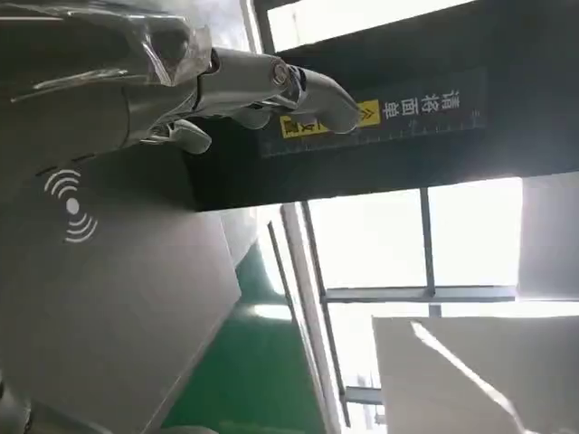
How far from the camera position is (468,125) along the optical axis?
28.0 centimetres

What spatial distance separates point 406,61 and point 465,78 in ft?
0.130

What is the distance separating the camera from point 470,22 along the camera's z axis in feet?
0.840

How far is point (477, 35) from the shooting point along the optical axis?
0.258 metres

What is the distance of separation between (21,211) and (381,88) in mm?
233

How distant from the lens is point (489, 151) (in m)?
0.285

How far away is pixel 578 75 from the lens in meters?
0.260

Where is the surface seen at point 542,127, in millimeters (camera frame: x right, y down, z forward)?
(166, -59, 274)

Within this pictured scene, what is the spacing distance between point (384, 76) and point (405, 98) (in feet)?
0.070

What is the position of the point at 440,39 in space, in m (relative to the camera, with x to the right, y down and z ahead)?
(0.096, -0.115, 0.262)

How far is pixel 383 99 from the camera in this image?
0.923ft

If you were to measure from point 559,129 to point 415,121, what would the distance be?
0.090 metres

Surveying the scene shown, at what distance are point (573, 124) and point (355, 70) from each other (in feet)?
0.473

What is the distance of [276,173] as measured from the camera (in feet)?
1.030

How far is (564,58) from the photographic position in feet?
0.846

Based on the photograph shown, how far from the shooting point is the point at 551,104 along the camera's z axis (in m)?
0.268

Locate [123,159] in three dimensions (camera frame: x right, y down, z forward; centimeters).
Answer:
(-10.9, -3.8, 24.9)

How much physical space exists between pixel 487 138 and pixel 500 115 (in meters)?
0.017
